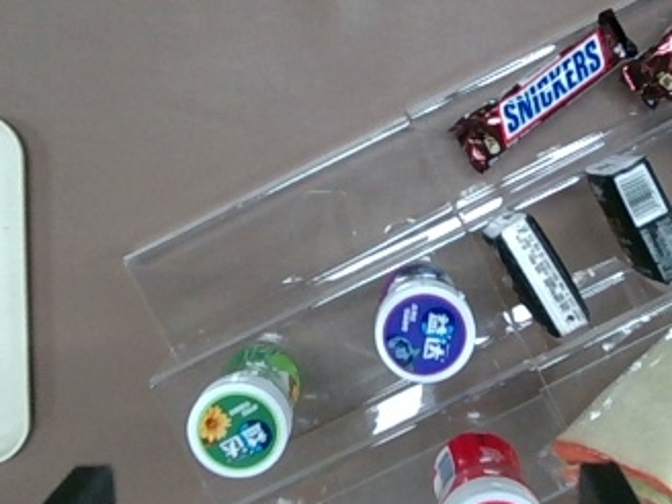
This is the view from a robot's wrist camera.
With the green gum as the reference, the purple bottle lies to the right in the picture.
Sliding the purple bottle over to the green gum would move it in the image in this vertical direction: down.
